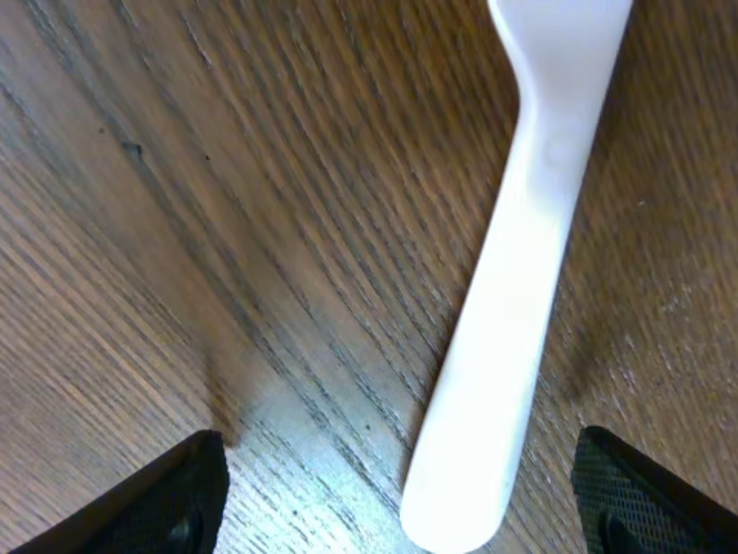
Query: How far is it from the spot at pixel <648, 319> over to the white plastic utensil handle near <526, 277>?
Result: distance from the spot at pixel <648, 319> to the white plastic utensil handle near <526, 277> is roughly 28 mm
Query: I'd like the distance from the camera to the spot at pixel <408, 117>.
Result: From where the picture was taken, the spot at pixel <408, 117> is about 81 mm away.
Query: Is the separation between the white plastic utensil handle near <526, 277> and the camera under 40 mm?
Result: no
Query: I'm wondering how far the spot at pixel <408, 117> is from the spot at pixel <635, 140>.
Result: The segment joining the spot at pixel <635, 140> and the spot at pixel <408, 117> has a length of 39 mm.
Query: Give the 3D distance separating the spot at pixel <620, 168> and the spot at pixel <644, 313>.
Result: The distance from the spot at pixel <620, 168> to the spot at pixel <644, 313> is 30 mm.
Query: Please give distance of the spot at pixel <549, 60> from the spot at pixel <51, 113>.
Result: Going straight from the spot at pixel <549, 60> to the spot at pixel <51, 113> covers 78 mm.
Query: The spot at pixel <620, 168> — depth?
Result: The picture puts the spot at pixel <620, 168> at a depth of 83 mm.
